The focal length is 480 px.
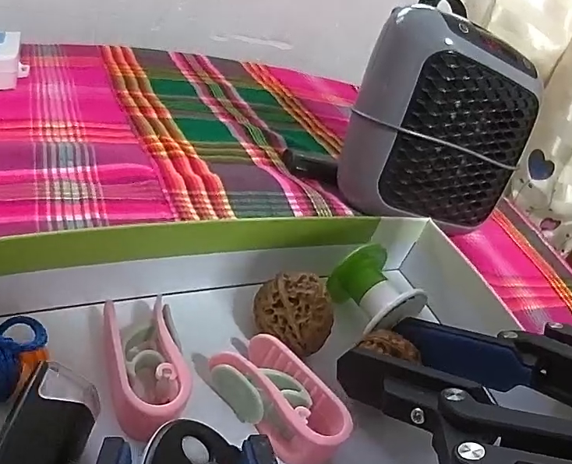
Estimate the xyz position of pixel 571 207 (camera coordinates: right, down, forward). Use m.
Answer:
(0.497, -0.067, 0.730)

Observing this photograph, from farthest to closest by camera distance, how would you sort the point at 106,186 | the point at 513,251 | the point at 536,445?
the point at 513,251, the point at 106,186, the point at 536,445

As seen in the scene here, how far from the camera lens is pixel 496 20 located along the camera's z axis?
1.955 feet

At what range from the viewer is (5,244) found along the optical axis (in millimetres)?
127

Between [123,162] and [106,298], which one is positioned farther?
[123,162]

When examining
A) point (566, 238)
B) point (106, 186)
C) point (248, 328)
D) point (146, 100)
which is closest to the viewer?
point (248, 328)

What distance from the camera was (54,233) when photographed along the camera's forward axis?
135 millimetres

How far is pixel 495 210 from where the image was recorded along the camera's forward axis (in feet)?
1.36

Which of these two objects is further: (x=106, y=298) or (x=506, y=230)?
(x=506, y=230)

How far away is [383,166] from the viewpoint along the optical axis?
262 millimetres

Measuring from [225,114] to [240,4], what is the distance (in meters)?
0.23

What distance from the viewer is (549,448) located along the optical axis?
0.10 meters

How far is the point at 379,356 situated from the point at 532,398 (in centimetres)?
9.2

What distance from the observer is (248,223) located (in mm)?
178

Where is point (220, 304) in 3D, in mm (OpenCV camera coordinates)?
(-25, 28, 183)

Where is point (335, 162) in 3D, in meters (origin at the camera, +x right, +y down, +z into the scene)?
(0.033, -0.046, 0.315)

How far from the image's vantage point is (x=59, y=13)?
1.386 ft

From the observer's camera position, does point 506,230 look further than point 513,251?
Yes

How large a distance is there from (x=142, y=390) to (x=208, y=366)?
29mm

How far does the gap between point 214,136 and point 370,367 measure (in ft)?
0.67

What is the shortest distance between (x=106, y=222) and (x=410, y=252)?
5.97 inches

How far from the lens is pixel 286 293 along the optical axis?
0.17 m

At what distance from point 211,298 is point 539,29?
26.67 inches
